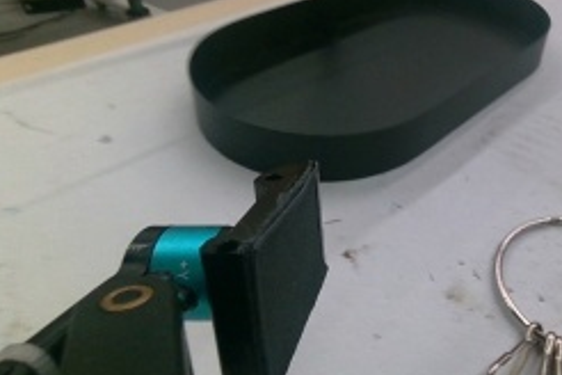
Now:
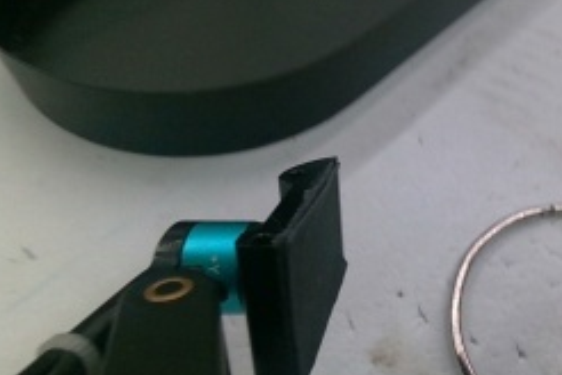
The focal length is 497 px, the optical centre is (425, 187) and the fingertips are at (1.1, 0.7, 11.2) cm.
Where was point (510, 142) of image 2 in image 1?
[526, 181]
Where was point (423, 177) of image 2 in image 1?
[470, 199]
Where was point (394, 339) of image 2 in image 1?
[460, 287]
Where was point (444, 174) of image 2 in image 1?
[483, 198]
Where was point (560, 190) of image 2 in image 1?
out of view
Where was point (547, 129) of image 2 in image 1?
[551, 174]
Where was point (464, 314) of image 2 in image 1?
[503, 275]
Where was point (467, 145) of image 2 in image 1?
[497, 181]
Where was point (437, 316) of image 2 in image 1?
[486, 276]
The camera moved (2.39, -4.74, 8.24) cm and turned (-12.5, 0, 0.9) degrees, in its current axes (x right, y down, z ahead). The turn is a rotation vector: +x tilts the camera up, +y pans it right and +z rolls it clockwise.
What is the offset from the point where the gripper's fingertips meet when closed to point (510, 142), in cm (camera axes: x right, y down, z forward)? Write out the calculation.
Match in image 1: (526, 181)
Lens distortion: small
With the camera's turn undone = (526, 181) rotated by (12.5, 0, -0.9) degrees = (528, 69)
Shift in y = 69 − 142 = -73 px
Pixels from centre = 69 − 187 = -118 px
Depth = (focal length × move down − pixels from centre × move ahead) ÷ shift = (497 × (-4.74) − (-118) × 8.24) ÷ (-73) = (-2355.78 − (-972.32)) ÷ (-73) = -1383.46 ÷ (-73) = 19.0 cm
Right of the camera = (x − centre x) × depth ÷ focal length = (510 − 425) × 19.0 ÷ 497 = 3.2 cm
Down from the camera = (y − centre y) × depth ÷ focal length = (142 − 187) × 19.0 ÷ 497 = -1.7 cm
Offset = (right, down, depth) − fingertips = (3.2, -1.7, 19.0) − (1.1, 0.7, 11.2) = (2.1, -2.4, 7.8) cm
Between the fingers? no
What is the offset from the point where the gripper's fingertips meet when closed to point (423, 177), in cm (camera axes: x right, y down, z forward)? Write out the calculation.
Match in image 1: (470, 199)
Lens distortion: small
With the camera's turn undone = (470, 199) rotated by (12.5, 0, -0.9) degrees = (470, 89)
Shift in y = 89 − 177 = -88 px
Pixels from centre = 89 − 187 = -98 px
Depth = (focal length × move down − pixels from centre × move ahead) ÷ shift = (497 × (-4.74) − (-98) × 8.24) ÷ (-88) = (-2355.78 − (-807.52)) ÷ (-88) = -1548.26 ÷ (-88) = 17.6 cm
Right of the camera = (x − centre x) × depth ÷ focal length = (423 − 425) × 17.6 ÷ 497 = -0.1 cm
Down from the camera = (y − centre y) × depth ÷ focal length = (177 − 187) × 17.6 ÷ 497 = -0.4 cm
Offset = (right, down, depth) − fingertips = (-0.1, -0.4, 17.6) − (1.1, 0.7, 11.2) = (-1.2, -1.1, 6.4) cm
Between the fingers? no
